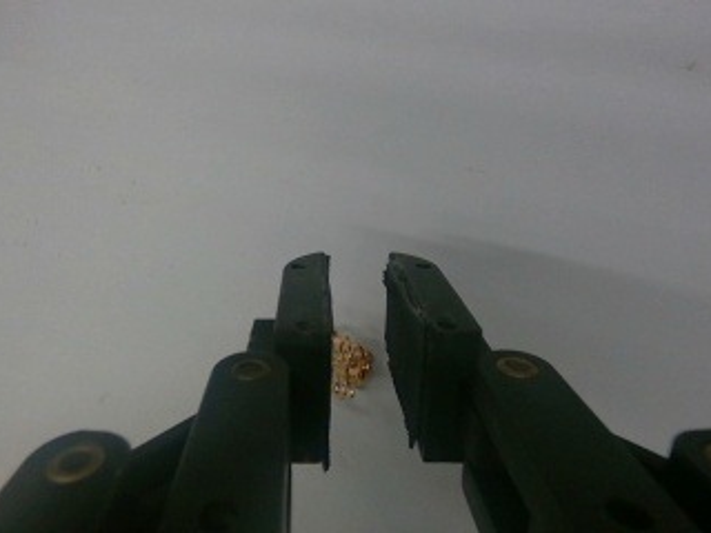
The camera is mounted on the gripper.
[request] Could you estimate how far point column 623, row 136 is from the camera in inches?
[reply] Somewhere near 5.1 inches.
[request] distance camera point column 21, row 440
[inches]
[reply] Roughly 5.9 inches from the viewpoint.
[request] Compute the depth of point column 576, row 81 in camera coordinates. [inches]
[reply] Somewhere near 5.3 inches.
[request] Point column 663, row 52 or point column 87, row 294: which one is nearer the camera?
[reply] Point column 663, row 52 is closer to the camera.
